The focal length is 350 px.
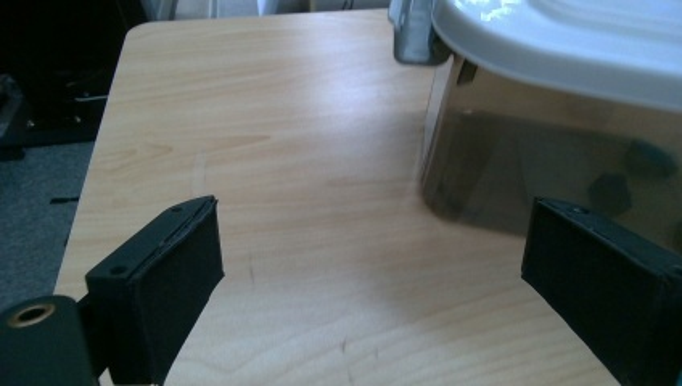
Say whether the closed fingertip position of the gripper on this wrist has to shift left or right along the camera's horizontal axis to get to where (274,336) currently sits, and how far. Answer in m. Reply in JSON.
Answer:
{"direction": "left", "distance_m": 0.044}

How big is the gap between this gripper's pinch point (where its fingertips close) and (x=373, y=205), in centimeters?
12.2

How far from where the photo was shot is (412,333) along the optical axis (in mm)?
185

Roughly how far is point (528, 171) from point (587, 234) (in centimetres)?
11.9

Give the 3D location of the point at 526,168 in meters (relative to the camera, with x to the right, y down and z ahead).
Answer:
(0.100, -0.013, 0.185)

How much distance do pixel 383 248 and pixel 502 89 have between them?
0.362ft

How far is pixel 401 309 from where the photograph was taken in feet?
0.63

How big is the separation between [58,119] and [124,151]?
116.5 centimetres

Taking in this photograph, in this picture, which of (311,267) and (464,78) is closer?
(464,78)

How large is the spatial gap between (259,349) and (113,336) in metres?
0.13

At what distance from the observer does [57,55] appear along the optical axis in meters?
1.03

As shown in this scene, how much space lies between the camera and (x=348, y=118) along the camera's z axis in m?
0.29

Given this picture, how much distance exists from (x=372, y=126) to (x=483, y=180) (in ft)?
0.36

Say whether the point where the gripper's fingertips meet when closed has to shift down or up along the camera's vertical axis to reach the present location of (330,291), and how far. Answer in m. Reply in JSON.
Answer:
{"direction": "down", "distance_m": 0.050}

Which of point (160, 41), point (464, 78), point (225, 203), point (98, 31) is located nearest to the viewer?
point (464, 78)

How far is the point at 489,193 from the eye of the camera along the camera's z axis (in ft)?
0.68

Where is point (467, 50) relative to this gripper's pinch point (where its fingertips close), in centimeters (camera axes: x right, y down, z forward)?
(3.8, -6.1, 2.0)

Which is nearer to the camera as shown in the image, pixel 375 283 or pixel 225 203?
pixel 375 283

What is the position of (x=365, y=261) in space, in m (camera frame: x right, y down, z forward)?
(0.016, 0.041, 0.209)

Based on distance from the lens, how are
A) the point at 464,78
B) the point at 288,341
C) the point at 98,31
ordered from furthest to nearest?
the point at 98,31, the point at 288,341, the point at 464,78

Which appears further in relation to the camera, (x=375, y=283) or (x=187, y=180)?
(x=187, y=180)

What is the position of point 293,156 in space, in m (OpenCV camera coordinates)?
(-0.034, -0.026, 0.257)

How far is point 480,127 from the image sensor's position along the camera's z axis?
17.3 cm

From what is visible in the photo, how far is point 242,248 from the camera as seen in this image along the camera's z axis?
210 millimetres

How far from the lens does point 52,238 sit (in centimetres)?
89.8

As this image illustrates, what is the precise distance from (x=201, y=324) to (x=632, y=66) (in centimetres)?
21.7

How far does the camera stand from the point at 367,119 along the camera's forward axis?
11.27 inches
